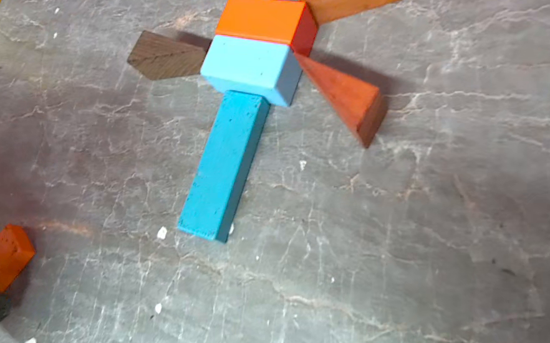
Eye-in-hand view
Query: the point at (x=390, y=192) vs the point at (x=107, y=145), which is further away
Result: The point at (x=107, y=145)
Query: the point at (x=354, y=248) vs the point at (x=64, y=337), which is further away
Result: The point at (x=64, y=337)
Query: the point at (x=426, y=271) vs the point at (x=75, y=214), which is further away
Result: The point at (x=75, y=214)
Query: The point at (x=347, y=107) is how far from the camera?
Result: 22.8cm
